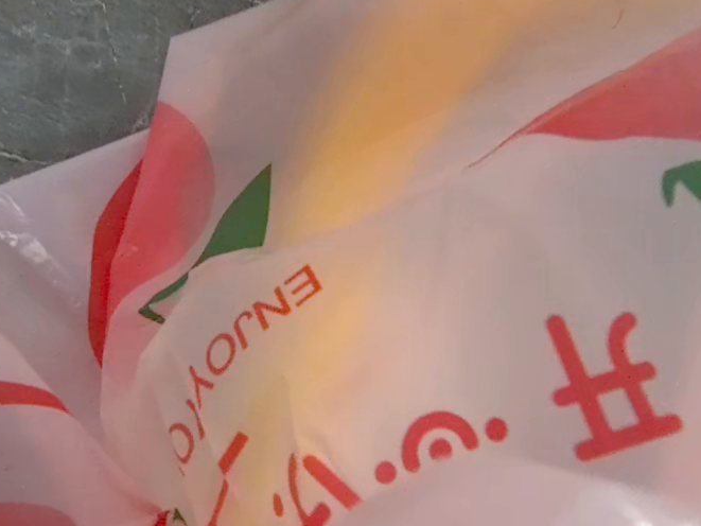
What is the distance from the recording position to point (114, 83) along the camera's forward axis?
0.15 m

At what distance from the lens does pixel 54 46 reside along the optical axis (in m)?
0.15

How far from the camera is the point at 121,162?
0.15 m

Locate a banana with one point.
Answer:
(389, 107)

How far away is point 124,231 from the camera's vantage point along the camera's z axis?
0.14m

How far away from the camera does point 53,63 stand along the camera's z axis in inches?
5.79

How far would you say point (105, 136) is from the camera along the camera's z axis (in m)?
0.15

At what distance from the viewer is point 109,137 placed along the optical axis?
15.2 cm
